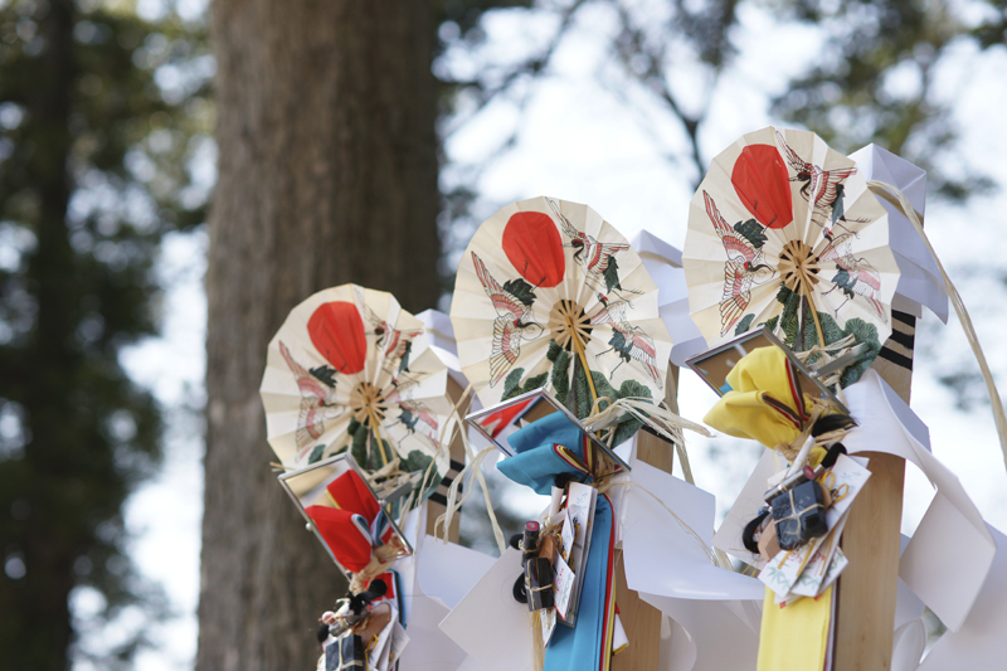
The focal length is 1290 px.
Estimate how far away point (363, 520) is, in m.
1.84
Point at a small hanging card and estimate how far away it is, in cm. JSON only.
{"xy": [582, 538], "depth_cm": 160.6}
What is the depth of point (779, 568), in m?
1.41
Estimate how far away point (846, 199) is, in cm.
147.1
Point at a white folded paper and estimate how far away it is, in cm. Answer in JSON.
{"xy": [948, 516], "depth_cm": 143.4}
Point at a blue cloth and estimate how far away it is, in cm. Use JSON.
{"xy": [543, 453], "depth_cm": 160.6}
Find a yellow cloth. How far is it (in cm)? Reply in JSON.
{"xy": [762, 399], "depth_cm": 143.3}
